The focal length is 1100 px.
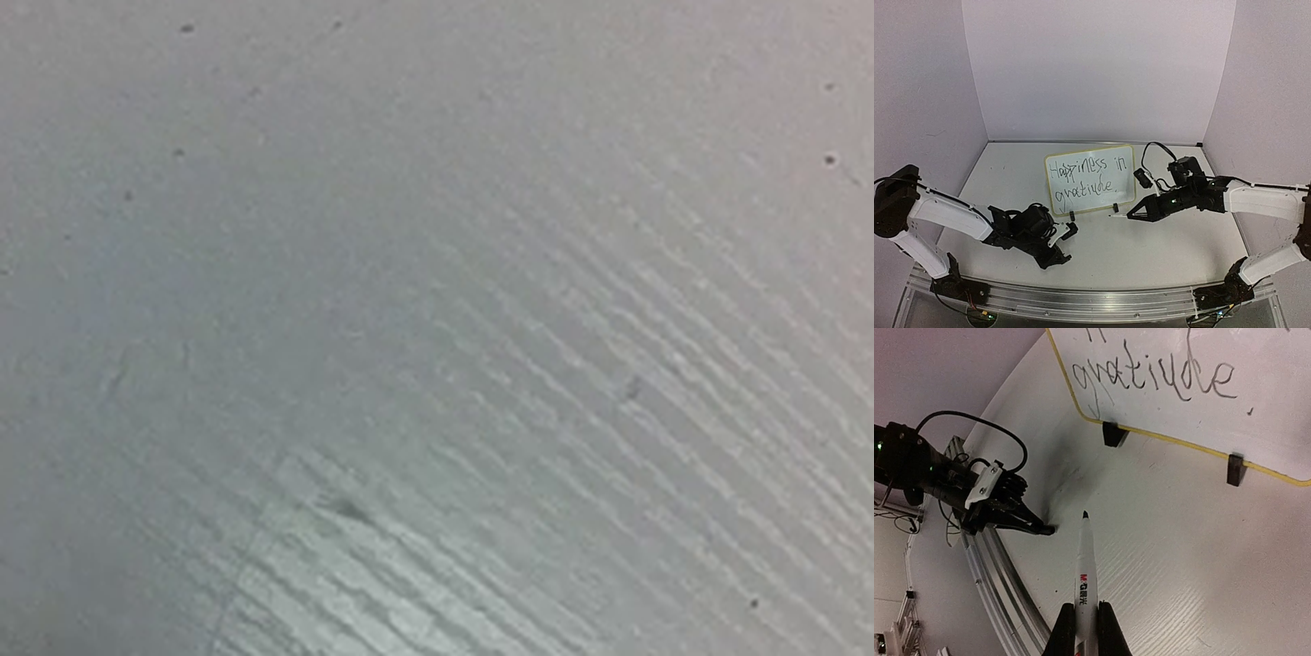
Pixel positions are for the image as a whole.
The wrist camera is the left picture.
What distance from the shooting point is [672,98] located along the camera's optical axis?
0.442 feet

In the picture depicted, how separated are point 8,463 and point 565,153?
2.79 inches

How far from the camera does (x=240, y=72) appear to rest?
0.381ft

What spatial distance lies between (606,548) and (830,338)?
43mm

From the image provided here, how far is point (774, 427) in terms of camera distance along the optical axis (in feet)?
0.43

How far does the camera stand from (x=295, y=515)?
0.357 ft

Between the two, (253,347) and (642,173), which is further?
(642,173)

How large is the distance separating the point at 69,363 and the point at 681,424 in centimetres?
6.8

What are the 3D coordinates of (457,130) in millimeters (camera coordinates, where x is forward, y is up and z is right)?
(123, 22, 2)

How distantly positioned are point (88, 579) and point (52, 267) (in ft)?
0.10

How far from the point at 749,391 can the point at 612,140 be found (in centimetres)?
3.4

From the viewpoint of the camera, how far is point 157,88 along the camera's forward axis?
11.3 centimetres

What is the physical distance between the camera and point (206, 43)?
0.378 feet

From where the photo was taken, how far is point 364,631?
0.356ft

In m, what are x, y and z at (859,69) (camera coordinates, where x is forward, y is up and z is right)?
(0.148, 0.038, 0.060)

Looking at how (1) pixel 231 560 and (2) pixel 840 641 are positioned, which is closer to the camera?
(1) pixel 231 560

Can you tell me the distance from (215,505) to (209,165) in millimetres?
35

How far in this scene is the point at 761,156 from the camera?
0.453ft

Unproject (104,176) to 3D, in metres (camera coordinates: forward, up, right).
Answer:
(0.109, 0.016, -0.034)

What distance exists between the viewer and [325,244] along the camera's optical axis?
0.379 feet
